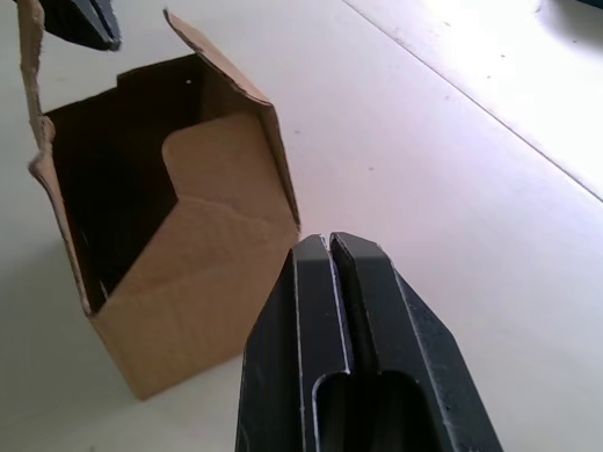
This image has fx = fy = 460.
Locate the box with one point. Answer "missing" if you can't see it. Answer: (196, 271)
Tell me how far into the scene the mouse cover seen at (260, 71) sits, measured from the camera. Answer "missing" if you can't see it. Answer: missing
